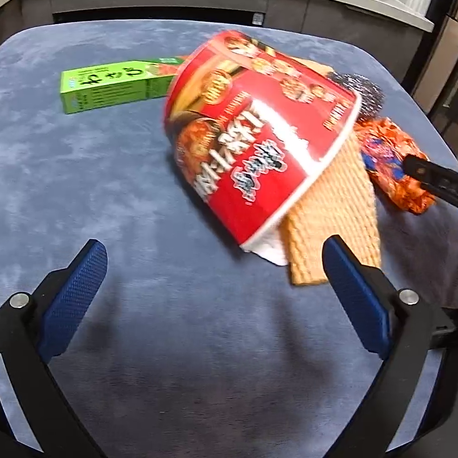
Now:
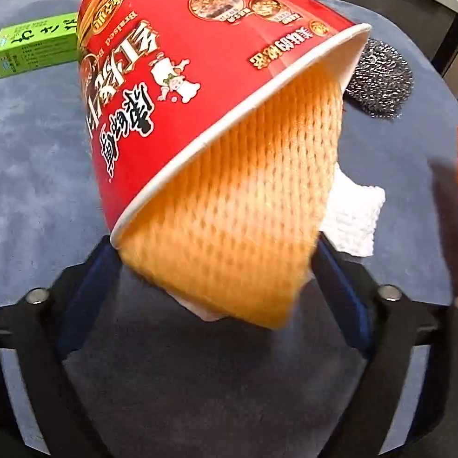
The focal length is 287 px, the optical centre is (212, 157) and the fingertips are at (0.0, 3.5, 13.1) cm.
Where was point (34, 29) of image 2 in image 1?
[99, 74]
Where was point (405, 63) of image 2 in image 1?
[379, 92]
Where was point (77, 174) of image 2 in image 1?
[171, 184]
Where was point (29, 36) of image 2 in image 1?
[96, 79]
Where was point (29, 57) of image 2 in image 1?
[96, 98]
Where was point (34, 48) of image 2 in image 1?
[102, 90]
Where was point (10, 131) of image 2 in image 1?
[99, 157]
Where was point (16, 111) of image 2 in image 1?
[97, 141]
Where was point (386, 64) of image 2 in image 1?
[363, 96]
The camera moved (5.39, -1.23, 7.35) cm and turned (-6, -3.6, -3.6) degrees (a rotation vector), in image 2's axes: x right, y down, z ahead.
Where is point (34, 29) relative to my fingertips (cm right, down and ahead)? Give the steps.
Match in image 1: (99, 74)
Lens distortion: too large to triangulate
Depth ≈ 18.0 cm
Right of the camera ≈ -14.2 cm
Down from the camera ≈ -10.2 cm
Offset = (right, down, depth) − fingertips = (-14.2, -10.2, 18.0) − (0.0, 3.5, 13.1) = (-14.2, -13.7, 4.9) cm
If I closed now, would that point be between the fingertips? no
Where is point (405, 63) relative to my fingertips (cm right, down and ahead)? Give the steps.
Match in image 1: (379, 92)
Lens distortion: too large to triangulate
Depth ≈ 20.0 cm
Right of the camera ≈ 17.0 cm
Down from the camera ≈ -8.2 cm
Offset = (right, down, depth) − fingertips = (17.0, -8.2, 20.0) − (0.0, 3.5, 13.1) = (17.0, -11.7, 6.9) cm
If I closed now, would that point be between the fingertips? no
